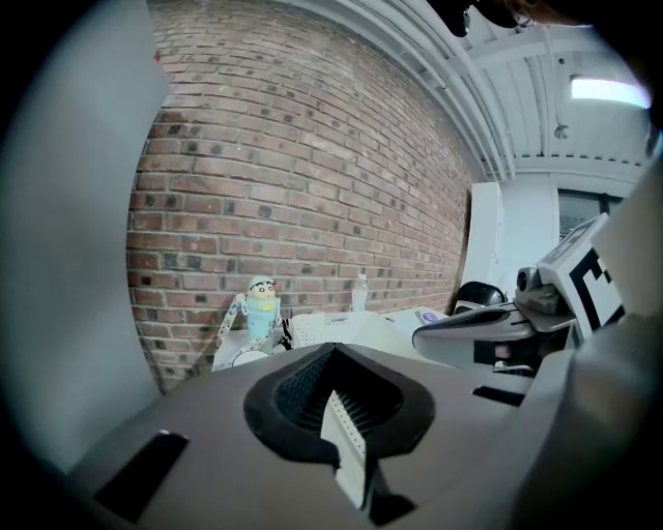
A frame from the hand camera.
Q: Tell me the distance from the viewpoint to the spot at [377, 316]. (in centimetres) Digits only.
A: 43.4
Q: The spot at [391, 210] vs the spot at [460, 312]: is the first one nearer the camera?
A: Yep
Q: How far is the spot at [195, 349] from where the picture was taken? (in centimetres) Digits only.
A: 40.9
Q: What distance is the spot at [211, 203] from the camera at? (in centimetres) Digits only.
A: 37.5
Q: Find the depth of the spot at [359, 362]. (in centimetres) Digits only.
A: 7.7
